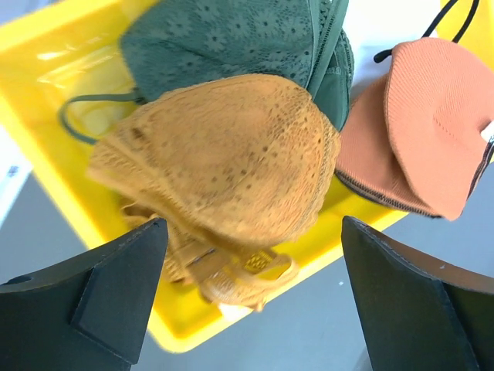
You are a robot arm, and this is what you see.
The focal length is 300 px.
Left or right of the gripper: the yellow plastic tray @ (60,54)? Format: JSON
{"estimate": "left"}
Suppose you drive the end effector forward by 300 mm. Would you still come up short of the yellow plastic tray @ (60,54)? Format: JSON
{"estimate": false}
